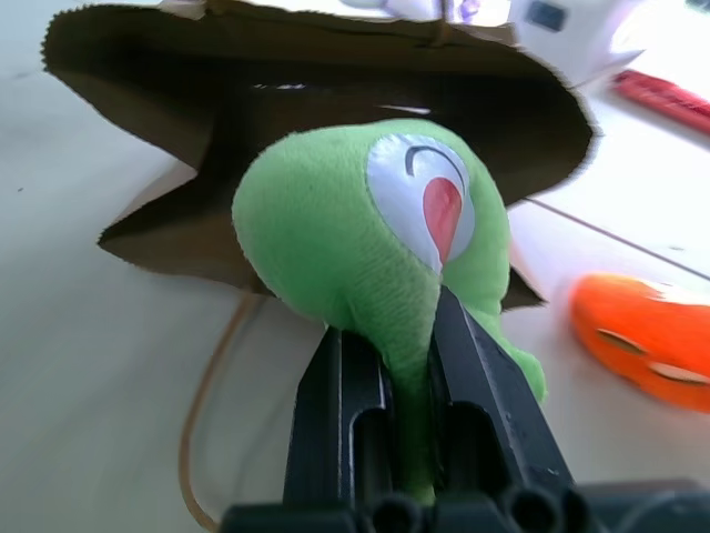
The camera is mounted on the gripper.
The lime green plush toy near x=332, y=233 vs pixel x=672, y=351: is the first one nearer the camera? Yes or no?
Yes.
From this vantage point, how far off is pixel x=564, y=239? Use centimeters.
Around 28 centimeters.
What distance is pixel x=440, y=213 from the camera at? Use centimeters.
Around 8 centimeters.
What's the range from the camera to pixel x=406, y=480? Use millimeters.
Around 65 millimeters.
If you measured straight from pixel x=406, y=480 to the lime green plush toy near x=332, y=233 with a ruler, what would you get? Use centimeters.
Around 4 centimeters.
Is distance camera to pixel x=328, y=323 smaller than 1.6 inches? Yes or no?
No.
